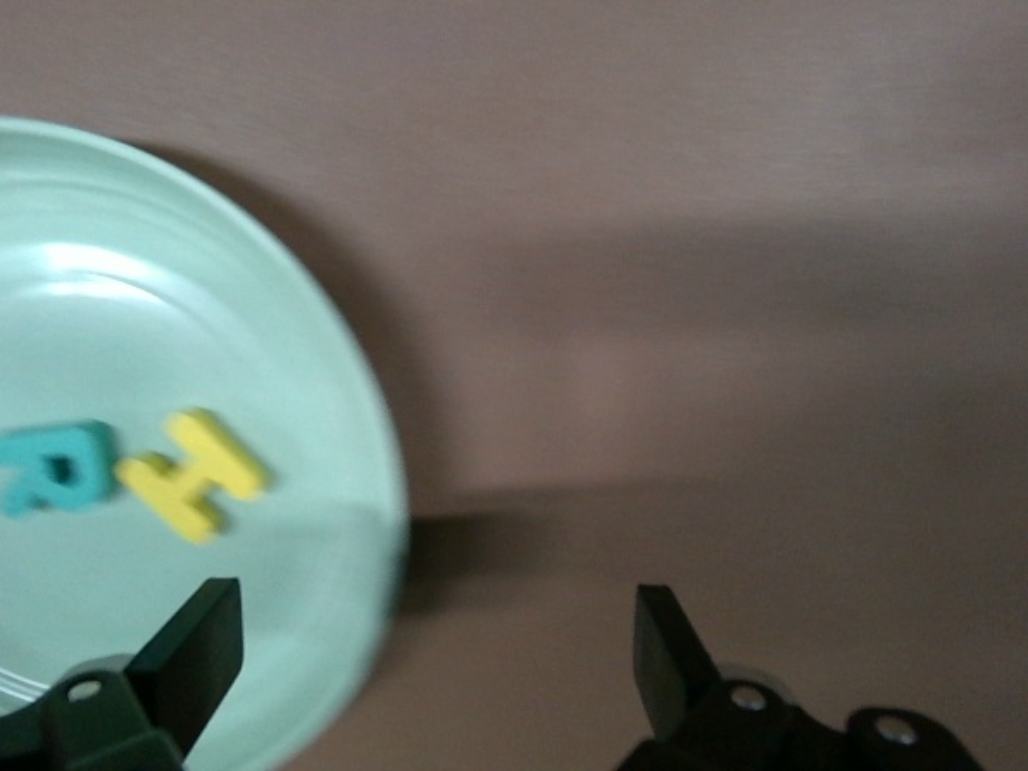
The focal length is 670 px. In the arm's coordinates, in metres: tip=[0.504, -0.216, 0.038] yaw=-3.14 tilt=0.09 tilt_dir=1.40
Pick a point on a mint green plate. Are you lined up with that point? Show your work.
Mint green plate: pixel (99, 287)
Going straight down, the gripper lands at: (450, 541)
Error right in the image ≈ -0.098 m
Error up in the image ≈ 0.080 m
Image right, in the arm's axes = (cos(yaw), sin(yaw)) = (cos(-3.14), sin(-3.14)) = (-1.000, -0.002)
Image up, in the arm's axes = (-sin(yaw), cos(yaw)) = (0.002, -1.000)
Move = error right * image right + error up * image up = -0.098 * (-1.000, -0.002) + 0.080 * (0.002, -1.000) = (0.098, -0.080) m
New position = tip + move = (0.504, -0.216) + (0.098, -0.080) = (0.602, -0.296) m
Distance to move = sqrt(0.098^2 + (-0.080)^2) = 0.127 m
Lined up (within 0.02 m)? 0.127 >= 0.02, so no
